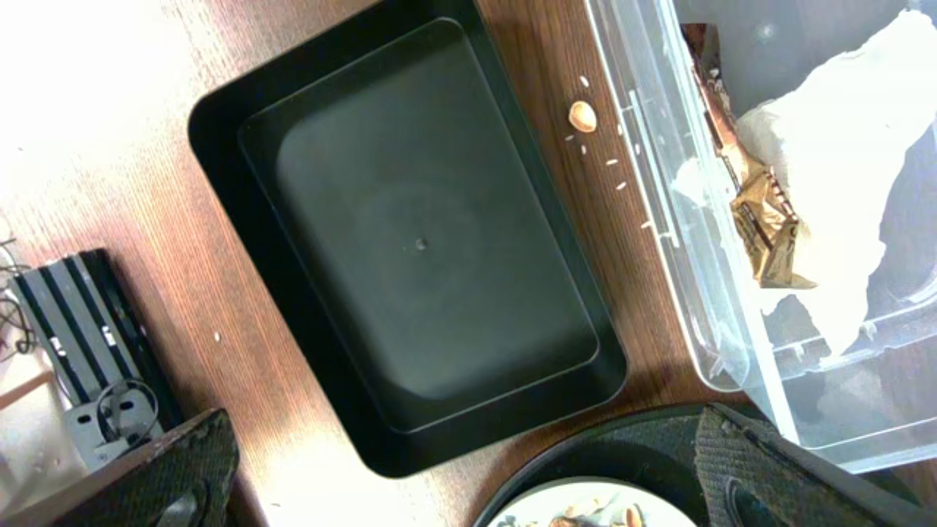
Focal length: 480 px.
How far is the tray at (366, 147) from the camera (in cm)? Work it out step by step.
Physical size ≈ 27.3 cm
Edges: (316, 37), (493, 439)
Apparent size = √((493 - 316)² + (439 - 37)²) = 439 px
Distance = focal length · physical size / apparent size = 480 · 27.3 / 439 = 29.8 cm
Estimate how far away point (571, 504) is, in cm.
34.1
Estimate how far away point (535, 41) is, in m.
0.298
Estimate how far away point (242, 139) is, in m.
0.317
